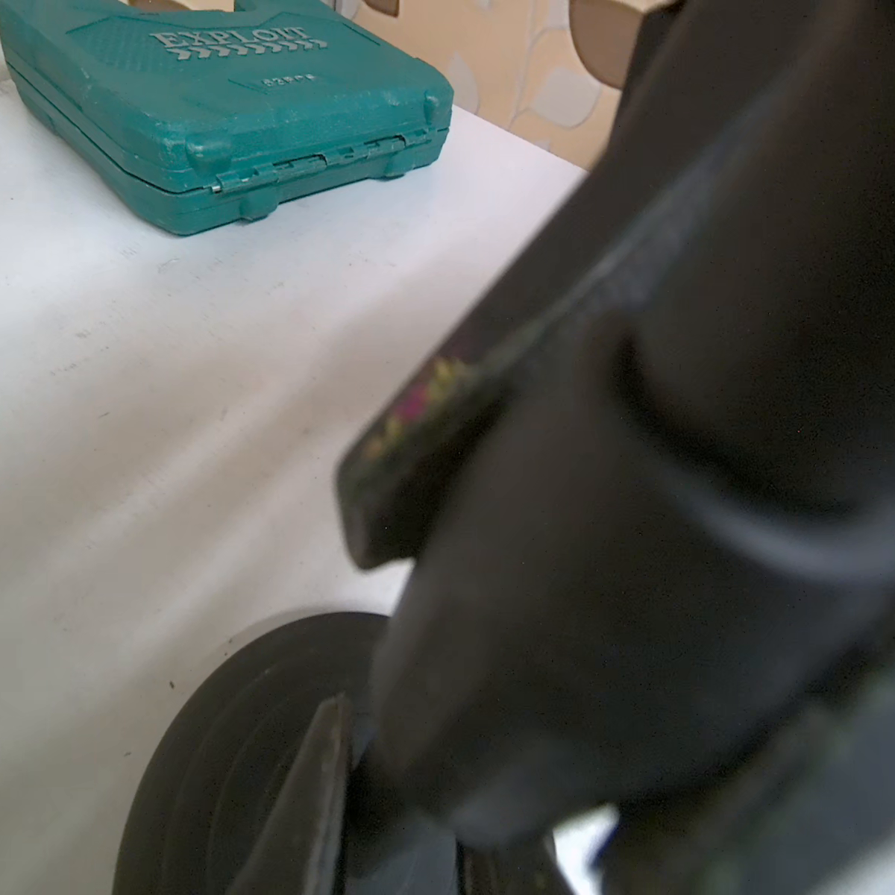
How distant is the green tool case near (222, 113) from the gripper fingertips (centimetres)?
28.9 cm
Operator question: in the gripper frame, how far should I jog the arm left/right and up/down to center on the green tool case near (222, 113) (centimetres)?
left 9.5 cm / up 11.6 cm
